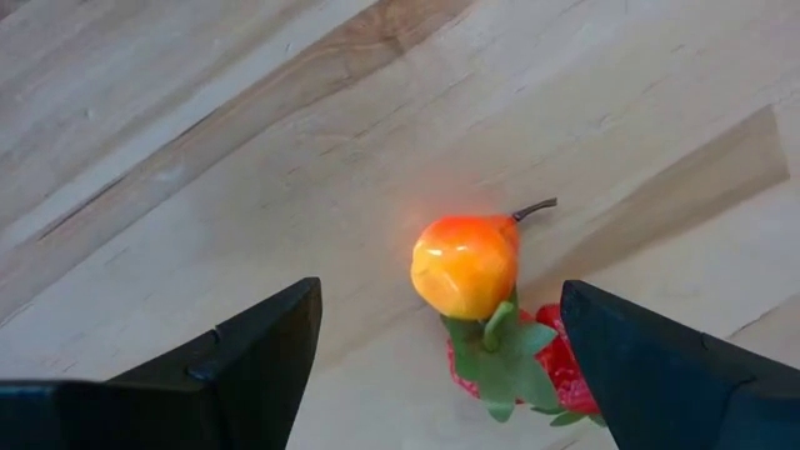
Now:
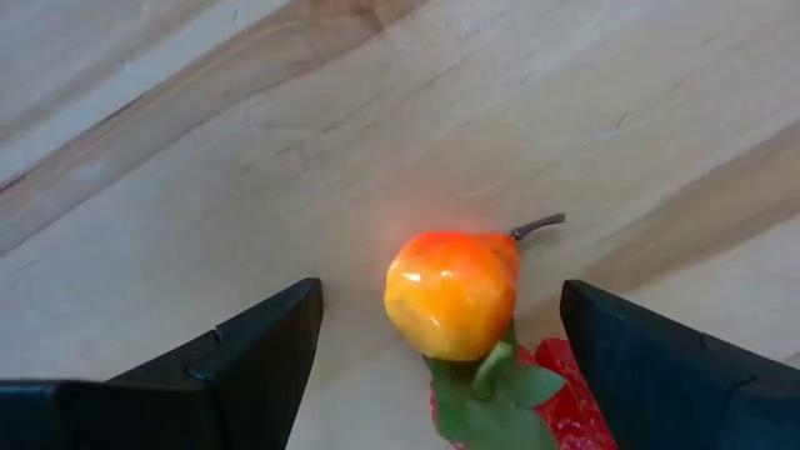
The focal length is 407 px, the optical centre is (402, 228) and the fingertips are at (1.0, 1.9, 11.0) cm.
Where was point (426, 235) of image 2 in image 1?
[444, 220]
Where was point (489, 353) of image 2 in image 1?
[495, 310]
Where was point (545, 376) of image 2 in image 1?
[542, 329]
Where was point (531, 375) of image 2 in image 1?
[531, 329]
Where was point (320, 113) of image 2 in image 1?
[354, 121]
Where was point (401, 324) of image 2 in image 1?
[424, 291]
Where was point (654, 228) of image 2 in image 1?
[634, 208]
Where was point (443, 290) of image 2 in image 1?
[459, 262]
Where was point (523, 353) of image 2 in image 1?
[524, 314]
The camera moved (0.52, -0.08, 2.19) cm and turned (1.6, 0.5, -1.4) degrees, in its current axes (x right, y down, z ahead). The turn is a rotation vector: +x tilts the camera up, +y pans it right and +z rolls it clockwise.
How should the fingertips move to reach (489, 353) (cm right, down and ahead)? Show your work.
In image 1: (495, 310)
Lens distortion: small
Without the rotation = (495, 310) rotated by (-1.6, -0.5, 1.4) degrees = (490, 324)
Parallax in y = 324 - 353 = -29 px
Pixels from centre = 324 - 228 = 96 px
Depth = (focal length · move down - pixels from centre · move ahead) / parallax = (407 · (-0.08) - 96 · 2.19) / (-29) = (-32.56 - 210.24) / (-29) = -242.8 / (-29) = 8.4 cm
Right of the camera = (x - centre x) · depth / focal length = (489 - 402) · 8.4 / 407 = 1.8 cm
Down from the camera = (y - centre y) · depth / focal length = (353 - 228) · 8.4 / 407 = 2.6 cm
From the fingertips = (right, down, depth) - fingertips = (1.8, 2.6, 8.4) - (1.0, 1.9, 11.0) = (0.8, 0.7, -2.6) cm
Would closing now pinch that exact spot? maybe
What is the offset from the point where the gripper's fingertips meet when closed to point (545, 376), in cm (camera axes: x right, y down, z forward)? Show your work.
In image 1: (542, 329)
Lens distortion: small
Without the rotation = (542, 329) rotated by (-1.6, -0.5, 1.4) degrees = (536, 344)
Parallax in y = 344 - 376 = -32 px
Pixels from centre = 344 - 228 = 116 px
Depth = (focal length · move down - pixels from centre · move ahead) / parallax = (407 · (-0.08) - 116 · 2.19) / (-32) = (-32.56 - 254.04) / (-32) = -286.6 / (-32) = 9.0 cm
Right of the camera = (x - centre x) · depth / focal length = (545 - 402) · 9.0 / 407 = 3.2 cm
Down from the camera = (y - centre y) · depth / focal length = (376 - 228) · 9.0 / 407 = 3.3 cm
From the fingertips = (right, down, depth) - fingertips = (3.2, 3.3, 9.0) - (1.0, 1.9, 11.0) = (2.2, 1.4, -2.0) cm
Would closing now pinch that exact spot? maybe
